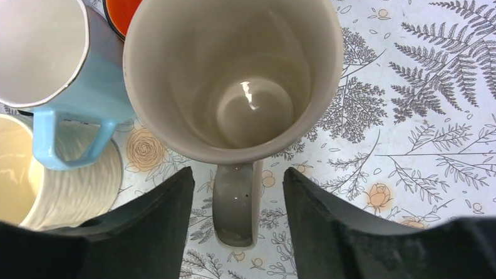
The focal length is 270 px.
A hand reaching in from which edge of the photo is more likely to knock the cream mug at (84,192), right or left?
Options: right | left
left
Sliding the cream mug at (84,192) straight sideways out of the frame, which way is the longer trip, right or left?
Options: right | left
right
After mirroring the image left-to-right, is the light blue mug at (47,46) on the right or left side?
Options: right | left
right
